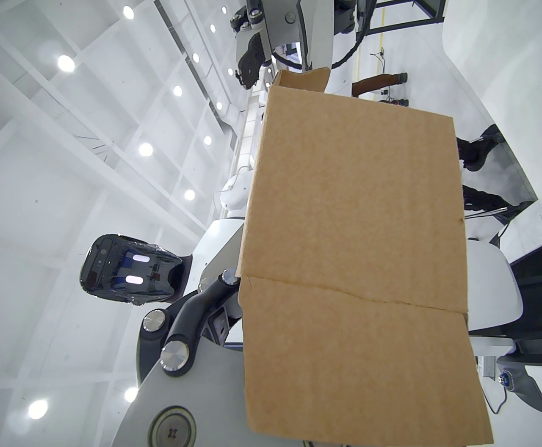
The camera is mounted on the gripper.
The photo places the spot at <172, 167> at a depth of 17.7 feet.
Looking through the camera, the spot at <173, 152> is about 17.9 feet away.
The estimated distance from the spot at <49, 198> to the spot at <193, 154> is 11.5 feet.
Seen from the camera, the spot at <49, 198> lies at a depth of 11.1 feet.
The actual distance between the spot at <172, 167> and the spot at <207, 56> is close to 12.0 feet.
